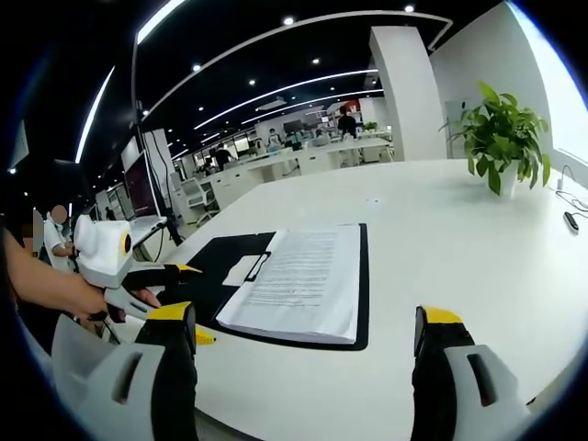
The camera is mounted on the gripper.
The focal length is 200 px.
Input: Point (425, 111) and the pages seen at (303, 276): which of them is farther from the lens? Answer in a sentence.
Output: Point (425, 111) is farther.
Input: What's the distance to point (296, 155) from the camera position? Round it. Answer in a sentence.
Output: Its depth is about 2.6 m.
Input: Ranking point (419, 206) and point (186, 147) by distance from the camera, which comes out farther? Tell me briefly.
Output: Probably point (186, 147).
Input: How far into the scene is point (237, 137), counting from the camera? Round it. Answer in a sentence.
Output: That's 5.4 m.
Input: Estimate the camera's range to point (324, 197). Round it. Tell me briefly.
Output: Roughly 0.7 m from the viewpoint.
